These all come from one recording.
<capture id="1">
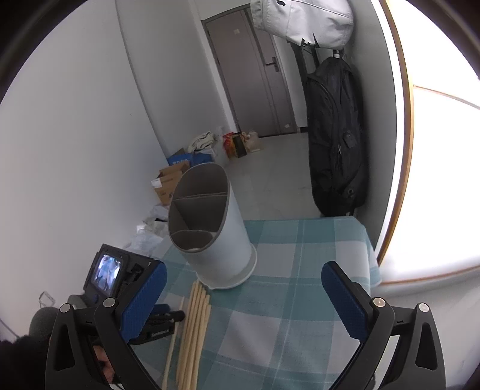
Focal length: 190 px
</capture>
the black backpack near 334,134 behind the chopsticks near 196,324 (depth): 5.1 in
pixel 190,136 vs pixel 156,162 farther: pixel 190,136
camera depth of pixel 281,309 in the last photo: 9.3 in
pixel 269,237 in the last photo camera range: 14.3 in
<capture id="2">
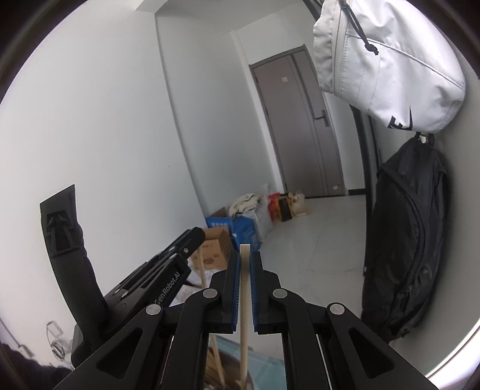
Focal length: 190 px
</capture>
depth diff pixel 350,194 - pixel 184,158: 32.4 in
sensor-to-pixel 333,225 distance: 60.1 in
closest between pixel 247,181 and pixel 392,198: pixel 392,198
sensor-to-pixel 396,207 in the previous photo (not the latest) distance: 11.2 in
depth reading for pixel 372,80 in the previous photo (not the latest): 9.3 in
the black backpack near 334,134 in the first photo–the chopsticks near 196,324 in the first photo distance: 18.3 in
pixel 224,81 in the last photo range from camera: 67.3 in
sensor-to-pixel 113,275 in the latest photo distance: 31.3 in
